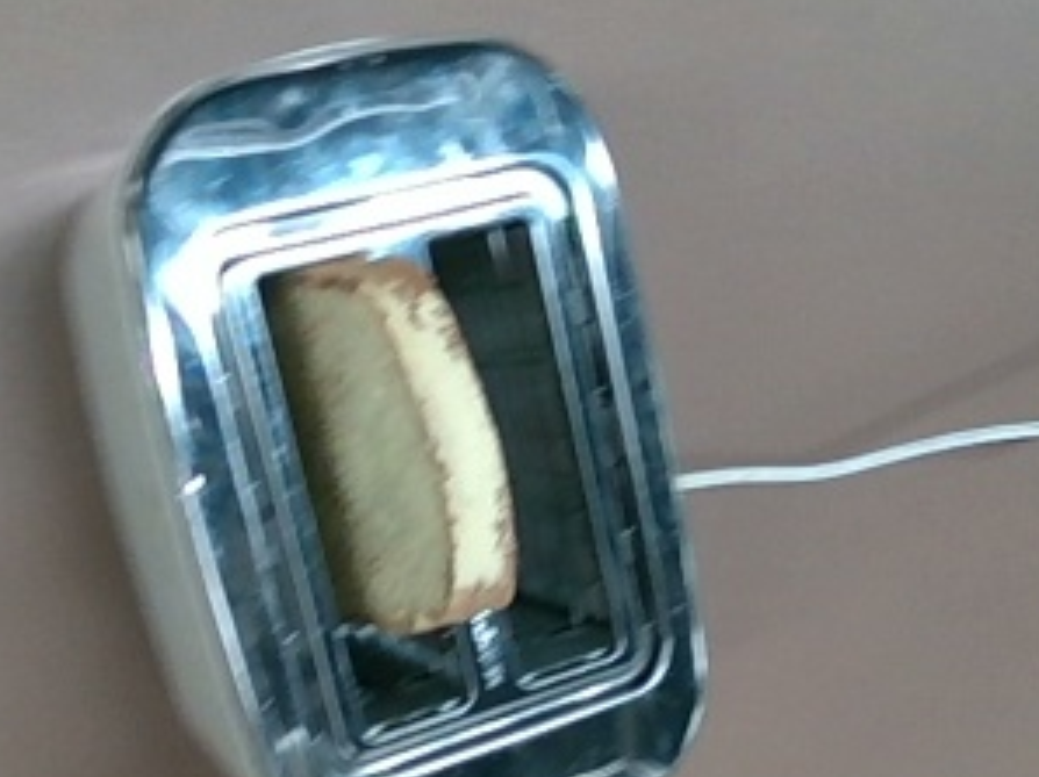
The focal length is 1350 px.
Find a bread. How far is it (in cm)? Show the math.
Pixel: (402, 461)
Edges: (357, 263), (442, 626)
Size in pixels = √((442 - 357)² + (626 - 263)²) = 373 px
Real size ≈ 10.0 cm
Depth = focal length × real size / size in pixels = 1350 × 10.0 / 373 = 36.2 cm
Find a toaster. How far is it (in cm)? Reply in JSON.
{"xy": [458, 750], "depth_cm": 40.9}
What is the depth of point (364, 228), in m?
0.381
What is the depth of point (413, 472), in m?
0.356
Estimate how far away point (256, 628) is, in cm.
38.6
